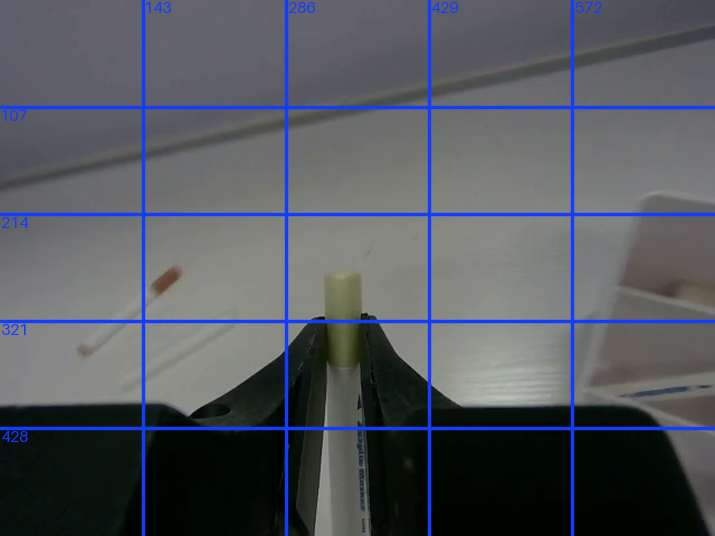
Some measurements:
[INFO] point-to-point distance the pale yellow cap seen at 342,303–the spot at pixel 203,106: 54 cm.
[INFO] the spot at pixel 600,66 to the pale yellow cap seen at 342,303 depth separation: 31 cm.
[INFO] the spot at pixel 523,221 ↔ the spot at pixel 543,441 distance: 38 cm.
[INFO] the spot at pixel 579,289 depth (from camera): 34 cm.
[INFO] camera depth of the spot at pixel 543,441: 3 cm.
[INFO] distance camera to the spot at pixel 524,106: 45 cm.
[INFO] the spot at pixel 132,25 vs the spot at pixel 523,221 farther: The spot at pixel 132,25.
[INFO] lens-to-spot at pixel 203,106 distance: 59 cm.
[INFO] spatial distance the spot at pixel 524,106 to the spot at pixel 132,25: 44 cm.
